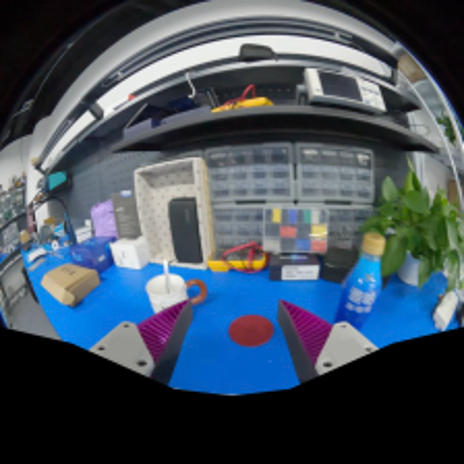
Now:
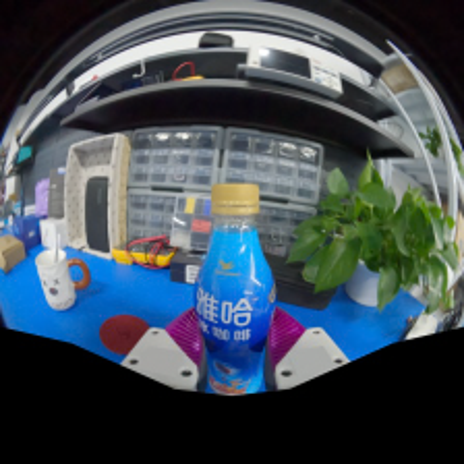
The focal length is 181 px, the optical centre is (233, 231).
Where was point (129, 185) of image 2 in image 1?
[211, 201]
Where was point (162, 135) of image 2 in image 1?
[236, 154]
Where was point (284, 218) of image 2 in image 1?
[350, 217]
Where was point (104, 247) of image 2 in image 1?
[197, 259]
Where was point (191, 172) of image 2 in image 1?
[271, 186]
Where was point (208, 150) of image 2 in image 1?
[282, 165]
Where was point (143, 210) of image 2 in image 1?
[229, 221]
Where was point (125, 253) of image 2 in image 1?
[222, 262]
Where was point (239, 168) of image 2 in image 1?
[310, 178]
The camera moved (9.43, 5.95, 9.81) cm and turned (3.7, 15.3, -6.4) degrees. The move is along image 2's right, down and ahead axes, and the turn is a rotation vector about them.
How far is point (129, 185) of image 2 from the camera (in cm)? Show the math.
In image 1: (211, 201)
Lens distortion: too large to triangulate
Estimated depth ≈ 46.7 cm
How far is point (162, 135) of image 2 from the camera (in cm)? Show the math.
In image 1: (236, 154)
Lens distortion: too large to triangulate
Estimated depth ≈ 43.5 cm
